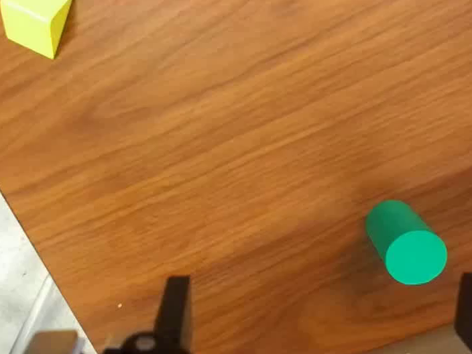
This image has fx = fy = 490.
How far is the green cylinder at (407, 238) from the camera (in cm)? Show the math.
Real size ≈ 2.9 cm
Edges: (384, 262), (424, 223)
Size in pixels = √((424 - 384)² + (262 - 223)²) = 56 px
Distance = focal length · real size / size in pixels = 490 · 2.9 / 56 = 25.4 cm
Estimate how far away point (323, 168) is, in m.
0.296
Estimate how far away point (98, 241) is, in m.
0.323
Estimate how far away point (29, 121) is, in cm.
30.2
